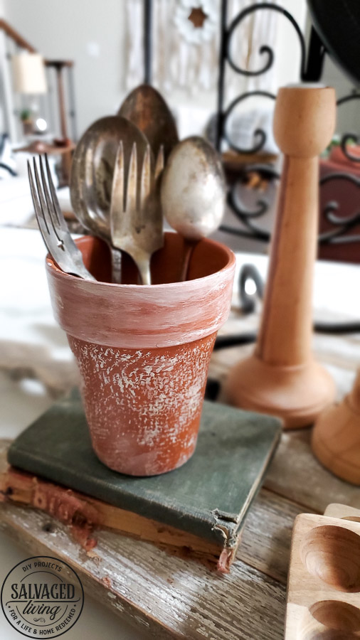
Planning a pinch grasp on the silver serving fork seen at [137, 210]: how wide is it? 3.1 cm
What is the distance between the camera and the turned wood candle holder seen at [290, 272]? 41.7 cm
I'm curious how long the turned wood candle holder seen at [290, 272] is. 25.3 cm
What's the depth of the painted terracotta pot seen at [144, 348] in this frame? 28.7 cm
